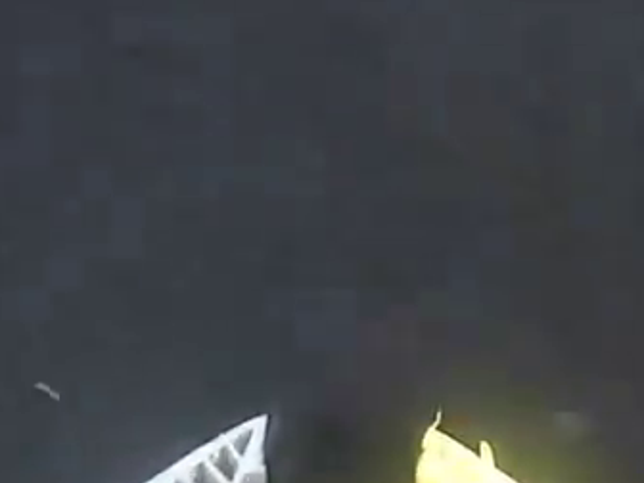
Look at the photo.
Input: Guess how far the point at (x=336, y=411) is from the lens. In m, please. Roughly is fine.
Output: About 0.13 metres.
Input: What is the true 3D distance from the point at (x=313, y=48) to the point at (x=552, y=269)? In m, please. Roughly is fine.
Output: About 0.05 metres.
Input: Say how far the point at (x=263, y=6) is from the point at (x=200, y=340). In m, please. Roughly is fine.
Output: About 0.05 metres.
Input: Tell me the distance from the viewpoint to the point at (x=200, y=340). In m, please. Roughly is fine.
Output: About 0.14 metres.
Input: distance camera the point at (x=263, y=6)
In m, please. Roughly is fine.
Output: About 0.14 metres.
